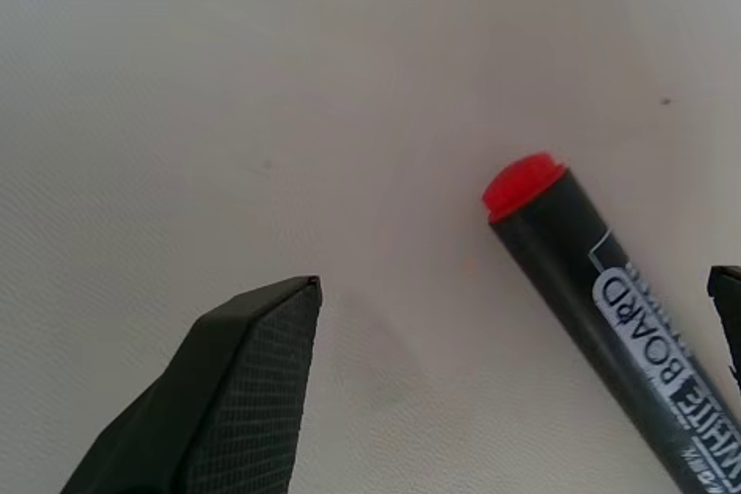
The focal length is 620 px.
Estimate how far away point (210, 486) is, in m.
0.062
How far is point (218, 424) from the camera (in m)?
0.063
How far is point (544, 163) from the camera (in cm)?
11.8
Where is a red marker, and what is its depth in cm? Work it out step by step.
Pixel: (641, 336)
Edges: (631, 419), (703, 372)
Size in the image = sqrt((703 - 631)^2 + (419 - 372)^2) = 86 px
Real size ≈ 1.7 cm
Distance from the camera = focal length * real size / size in the image = 620 * 1.7 / 86 = 12.3 cm
